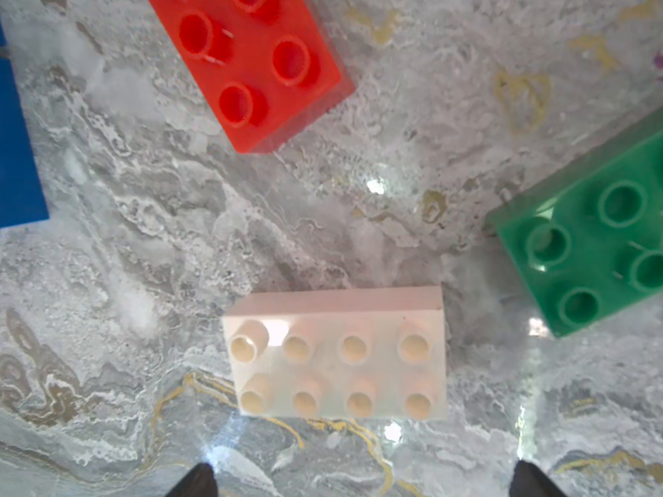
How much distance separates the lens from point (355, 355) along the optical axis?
0.327ft

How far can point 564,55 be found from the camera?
91 mm

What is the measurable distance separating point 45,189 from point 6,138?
0.017m

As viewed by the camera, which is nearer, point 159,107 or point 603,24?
point 603,24

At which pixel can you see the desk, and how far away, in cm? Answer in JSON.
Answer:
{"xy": [89, 293], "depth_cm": 14.4}

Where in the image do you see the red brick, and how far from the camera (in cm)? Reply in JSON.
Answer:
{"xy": [243, 35], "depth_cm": 9.1}

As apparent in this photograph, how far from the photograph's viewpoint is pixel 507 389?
0.113 m

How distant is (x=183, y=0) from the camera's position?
9.2cm

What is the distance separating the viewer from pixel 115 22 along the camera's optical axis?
11.8 centimetres

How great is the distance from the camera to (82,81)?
125 millimetres

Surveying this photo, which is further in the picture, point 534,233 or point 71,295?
point 71,295

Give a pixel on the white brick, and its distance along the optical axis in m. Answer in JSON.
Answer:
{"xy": [337, 351], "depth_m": 0.102}

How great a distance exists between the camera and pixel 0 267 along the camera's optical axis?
151mm

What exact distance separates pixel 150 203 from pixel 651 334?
0.523 ft

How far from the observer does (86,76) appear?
0.409ft

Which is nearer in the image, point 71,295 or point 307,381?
point 307,381

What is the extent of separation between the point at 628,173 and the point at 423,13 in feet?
0.201

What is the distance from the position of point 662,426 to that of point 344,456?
10.4 cm

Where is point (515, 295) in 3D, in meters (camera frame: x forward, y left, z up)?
(0.107, -0.055, -0.013)

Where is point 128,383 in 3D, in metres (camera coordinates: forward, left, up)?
(0.150, 0.079, -0.050)
